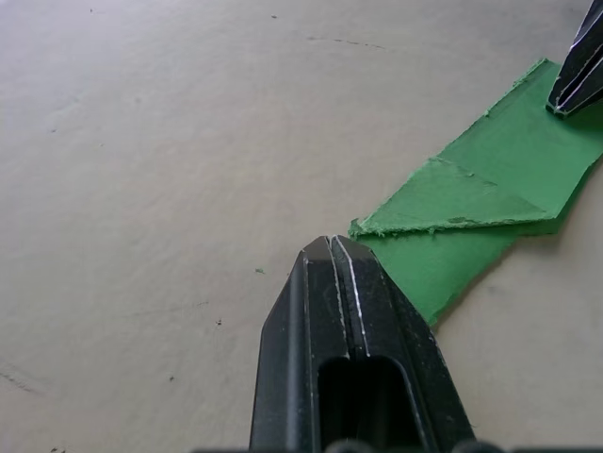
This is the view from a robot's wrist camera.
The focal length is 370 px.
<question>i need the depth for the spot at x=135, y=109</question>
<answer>131 mm, roughly.</answer>
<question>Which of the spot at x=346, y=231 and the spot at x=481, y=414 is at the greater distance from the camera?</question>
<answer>the spot at x=346, y=231</answer>
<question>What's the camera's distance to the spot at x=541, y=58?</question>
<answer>Around 154 mm.</answer>
